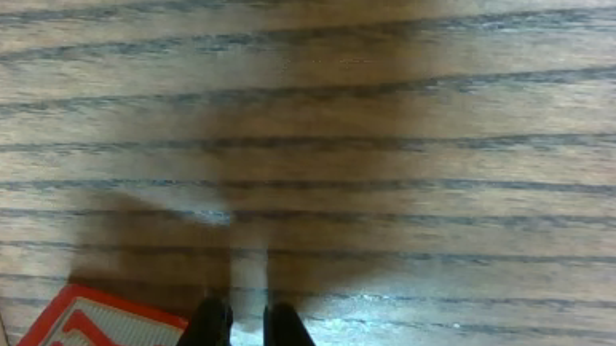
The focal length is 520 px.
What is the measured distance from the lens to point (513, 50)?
0.261ft

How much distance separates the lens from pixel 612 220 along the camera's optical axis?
0.297 feet

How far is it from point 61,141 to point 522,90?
0.255 feet

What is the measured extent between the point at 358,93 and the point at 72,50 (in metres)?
0.048

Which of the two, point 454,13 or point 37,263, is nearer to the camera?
point 454,13

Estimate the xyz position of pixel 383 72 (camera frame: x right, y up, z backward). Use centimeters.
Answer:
(1.2, 1.6, -8.2)

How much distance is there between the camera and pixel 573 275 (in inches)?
3.75

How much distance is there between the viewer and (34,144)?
0.090m

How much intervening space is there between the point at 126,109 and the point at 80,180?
0.69 inches

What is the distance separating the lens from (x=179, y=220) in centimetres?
9.5

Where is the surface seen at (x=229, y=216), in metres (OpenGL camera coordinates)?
(-0.015, -0.008, -0.094)

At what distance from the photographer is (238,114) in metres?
0.086

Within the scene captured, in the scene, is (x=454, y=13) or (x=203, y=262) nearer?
(x=454, y=13)

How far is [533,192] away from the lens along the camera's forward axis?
8.9 centimetres

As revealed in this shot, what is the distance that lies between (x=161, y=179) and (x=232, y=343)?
1.50 inches

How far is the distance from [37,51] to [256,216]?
0.047 meters

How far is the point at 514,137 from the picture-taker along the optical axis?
8.5 cm

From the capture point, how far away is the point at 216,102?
0.279 ft

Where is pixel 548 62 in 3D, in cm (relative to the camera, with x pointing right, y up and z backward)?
(3.6, 1.7, -8.0)

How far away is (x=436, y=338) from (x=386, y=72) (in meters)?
0.053
